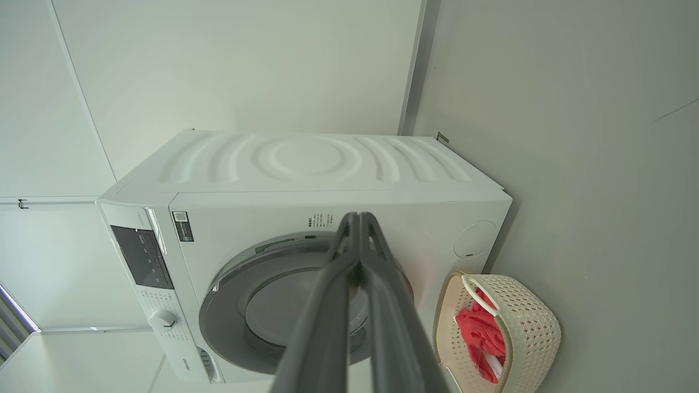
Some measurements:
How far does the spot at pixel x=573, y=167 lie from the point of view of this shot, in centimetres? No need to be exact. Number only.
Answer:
43
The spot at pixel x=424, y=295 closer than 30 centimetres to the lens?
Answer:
no
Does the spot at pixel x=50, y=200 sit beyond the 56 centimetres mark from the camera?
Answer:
yes
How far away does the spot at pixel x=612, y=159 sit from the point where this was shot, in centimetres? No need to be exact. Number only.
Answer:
37
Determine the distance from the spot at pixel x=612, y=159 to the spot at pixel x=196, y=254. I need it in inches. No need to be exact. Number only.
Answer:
28
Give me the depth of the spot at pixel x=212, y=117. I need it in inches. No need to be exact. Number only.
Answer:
35
